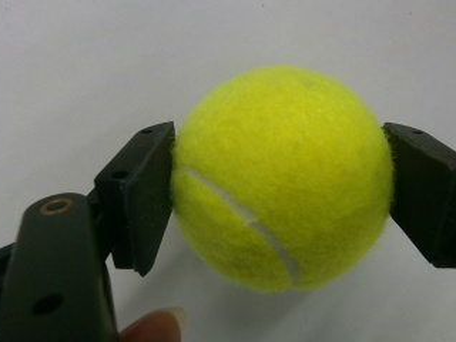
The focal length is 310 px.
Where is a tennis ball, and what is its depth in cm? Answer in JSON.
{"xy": [281, 173], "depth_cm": 7.9}
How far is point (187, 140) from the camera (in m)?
0.10
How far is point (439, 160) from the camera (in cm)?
8.1
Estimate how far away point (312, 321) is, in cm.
13.0
